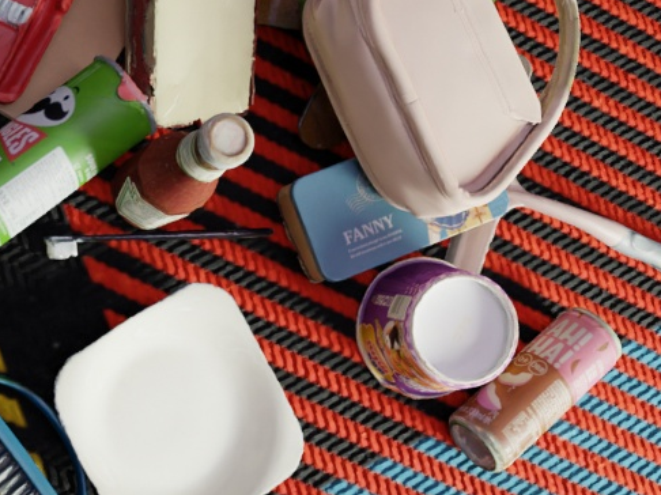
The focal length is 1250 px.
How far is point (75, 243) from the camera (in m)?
0.94
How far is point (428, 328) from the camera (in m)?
0.90
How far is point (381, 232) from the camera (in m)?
0.95
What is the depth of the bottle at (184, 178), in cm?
85.9
